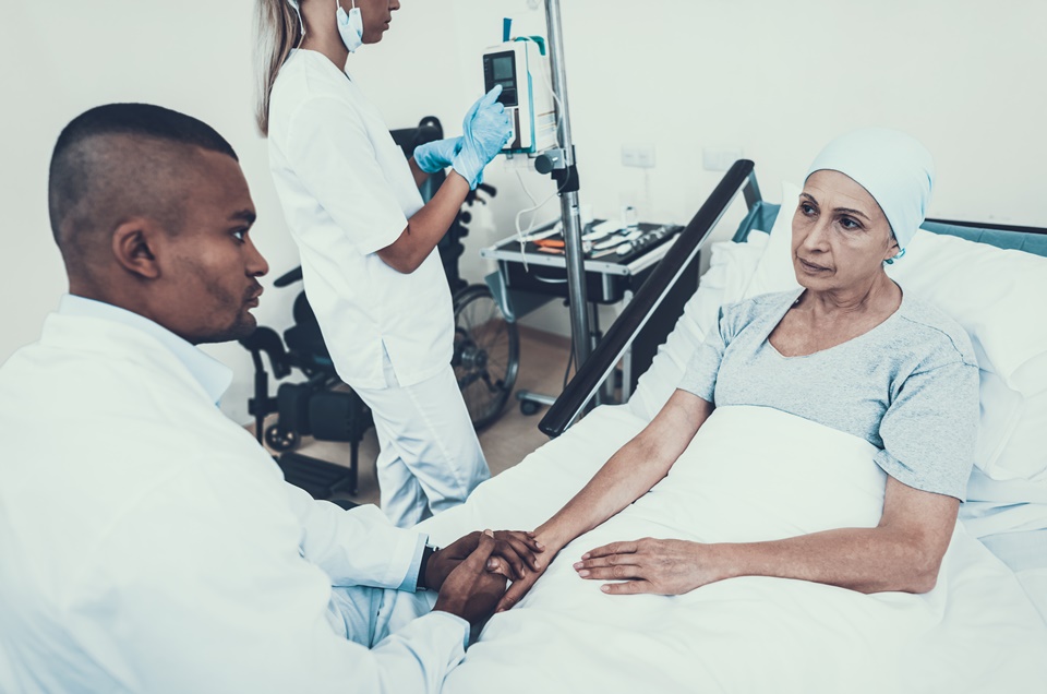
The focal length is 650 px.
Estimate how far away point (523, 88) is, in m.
1.567
